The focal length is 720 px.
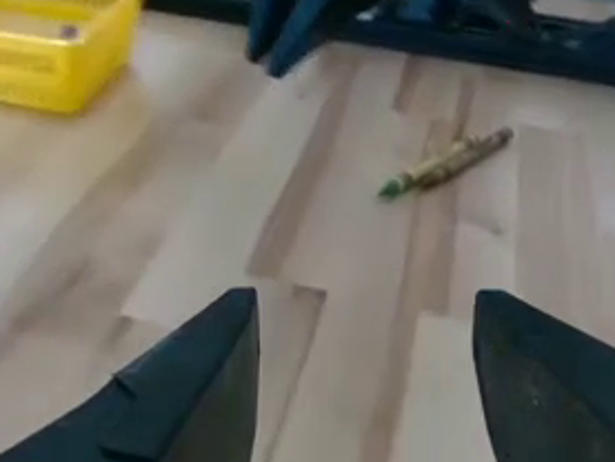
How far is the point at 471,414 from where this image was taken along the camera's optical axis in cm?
29.8

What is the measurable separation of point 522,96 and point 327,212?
20.3cm

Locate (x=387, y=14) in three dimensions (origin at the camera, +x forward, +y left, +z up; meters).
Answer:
(0.557, -0.062, 0.170)

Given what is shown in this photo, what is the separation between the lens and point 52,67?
42.5 centimetres

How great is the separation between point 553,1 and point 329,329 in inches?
17.92

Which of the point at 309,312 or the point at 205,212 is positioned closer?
the point at 309,312

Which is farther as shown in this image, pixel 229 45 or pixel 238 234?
pixel 229 45

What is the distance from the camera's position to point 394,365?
315 mm

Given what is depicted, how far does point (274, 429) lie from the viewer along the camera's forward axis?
0.29 meters

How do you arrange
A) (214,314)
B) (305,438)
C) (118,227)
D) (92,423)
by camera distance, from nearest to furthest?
(92,423), (214,314), (305,438), (118,227)

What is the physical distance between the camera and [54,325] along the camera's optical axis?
320mm

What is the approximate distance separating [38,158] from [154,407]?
1.251 ft

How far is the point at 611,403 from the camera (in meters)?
0.07

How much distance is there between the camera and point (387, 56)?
546mm

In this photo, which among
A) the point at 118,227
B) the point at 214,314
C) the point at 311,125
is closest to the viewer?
the point at 214,314

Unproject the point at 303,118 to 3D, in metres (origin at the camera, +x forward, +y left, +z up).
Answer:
(0.469, 0.003, 0.074)

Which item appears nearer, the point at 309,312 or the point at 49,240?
the point at 309,312

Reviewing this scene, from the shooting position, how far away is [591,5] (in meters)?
0.63

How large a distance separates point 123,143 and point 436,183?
0.623 ft

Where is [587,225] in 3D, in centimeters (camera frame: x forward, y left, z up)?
(40.0, -15.5, 0.3)

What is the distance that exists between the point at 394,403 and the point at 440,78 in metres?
0.30

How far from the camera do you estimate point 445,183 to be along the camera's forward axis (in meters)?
0.42

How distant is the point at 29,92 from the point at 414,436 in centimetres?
31.4
